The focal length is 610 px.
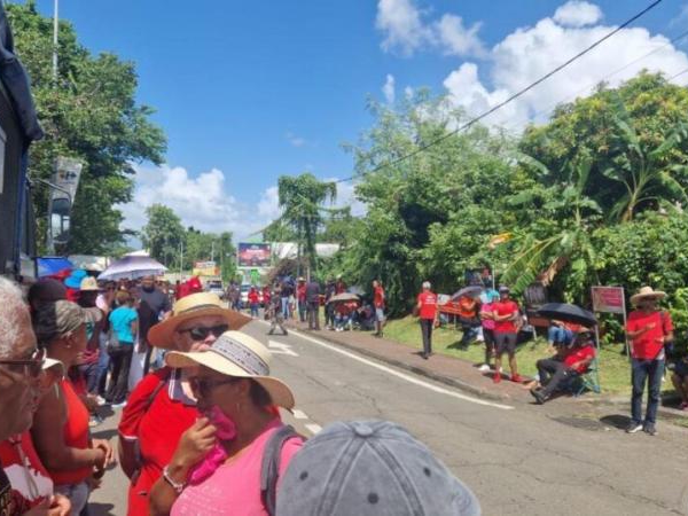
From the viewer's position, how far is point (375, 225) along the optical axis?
78.5 feet

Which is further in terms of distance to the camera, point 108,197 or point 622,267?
point 108,197

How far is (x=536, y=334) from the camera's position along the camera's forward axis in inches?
612

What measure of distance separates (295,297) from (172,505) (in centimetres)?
3169

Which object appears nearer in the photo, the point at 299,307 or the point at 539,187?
the point at 539,187

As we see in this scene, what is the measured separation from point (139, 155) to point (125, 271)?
22.3 metres

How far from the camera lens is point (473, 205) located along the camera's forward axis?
21583 millimetres

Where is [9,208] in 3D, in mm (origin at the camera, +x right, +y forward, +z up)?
(-2375, 4295, 354)

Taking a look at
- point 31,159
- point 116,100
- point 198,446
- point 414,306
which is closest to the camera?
point 198,446

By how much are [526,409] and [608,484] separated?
3824mm

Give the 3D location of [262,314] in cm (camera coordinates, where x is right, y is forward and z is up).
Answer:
(-486, 3613, -336)

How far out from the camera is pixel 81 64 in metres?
25.7

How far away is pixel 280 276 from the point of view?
46129mm

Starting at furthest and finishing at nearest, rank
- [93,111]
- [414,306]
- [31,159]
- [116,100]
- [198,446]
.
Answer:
[116,100] → [414,306] → [93,111] → [31,159] → [198,446]

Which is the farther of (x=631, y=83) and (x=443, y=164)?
(x=443, y=164)

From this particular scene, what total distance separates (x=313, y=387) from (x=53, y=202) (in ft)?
20.8

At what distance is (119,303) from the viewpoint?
9275 mm

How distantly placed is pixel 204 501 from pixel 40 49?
65.1 ft

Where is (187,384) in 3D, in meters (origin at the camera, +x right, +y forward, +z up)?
(-0.73, 2.85, -0.59)

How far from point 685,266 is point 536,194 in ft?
19.7

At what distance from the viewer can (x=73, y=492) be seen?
115 inches

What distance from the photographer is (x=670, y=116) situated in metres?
18.9

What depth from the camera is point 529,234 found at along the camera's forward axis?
16529 mm
